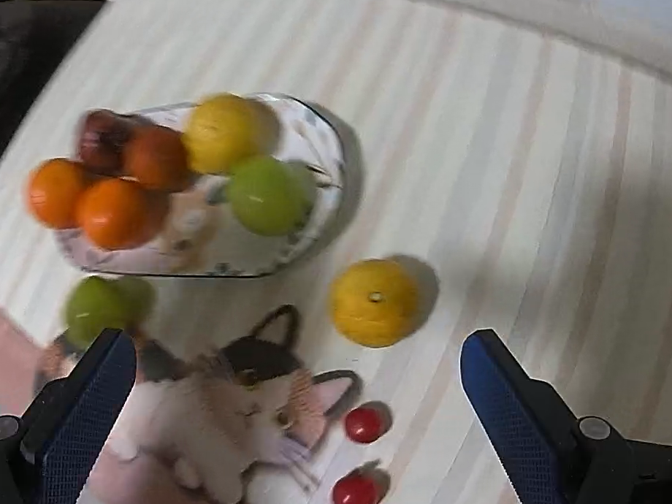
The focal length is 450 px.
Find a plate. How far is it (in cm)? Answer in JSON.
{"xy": [199, 239], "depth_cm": 36.5}
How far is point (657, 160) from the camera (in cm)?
29.7
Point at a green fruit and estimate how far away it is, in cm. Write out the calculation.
Position in the image: (269, 197)
Edge pixels: (228, 182), (308, 212)
Size in pixels = √((308 - 228)² + (212 - 182)²) = 85 px
True size ≈ 6.2 cm
Distance = focal length × true size / size in pixels = 450 × 6.2 / 85 = 32.8 cm
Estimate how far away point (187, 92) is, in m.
0.44
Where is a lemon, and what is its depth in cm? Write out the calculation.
Position in the image: (374, 293)
Edge pixels: (329, 303), (418, 303)
Size in pixels = 418 - 329 = 89 px
True size ≈ 5.7 cm
Distance = focal length × true size / size in pixels = 450 × 5.7 / 89 = 28.8 cm
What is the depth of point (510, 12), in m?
0.37
